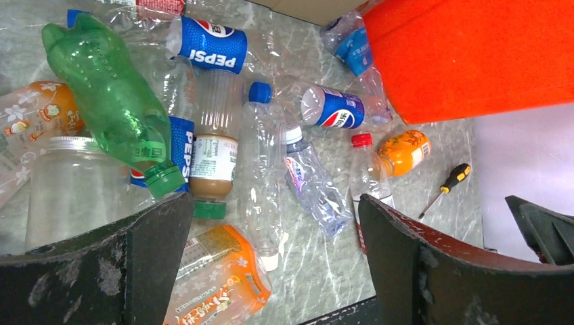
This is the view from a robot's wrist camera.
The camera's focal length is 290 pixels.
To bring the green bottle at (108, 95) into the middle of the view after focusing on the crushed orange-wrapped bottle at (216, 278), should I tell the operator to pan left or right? left
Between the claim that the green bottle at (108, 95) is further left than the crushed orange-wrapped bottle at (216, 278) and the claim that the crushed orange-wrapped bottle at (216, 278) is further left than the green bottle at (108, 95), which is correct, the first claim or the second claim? the first claim
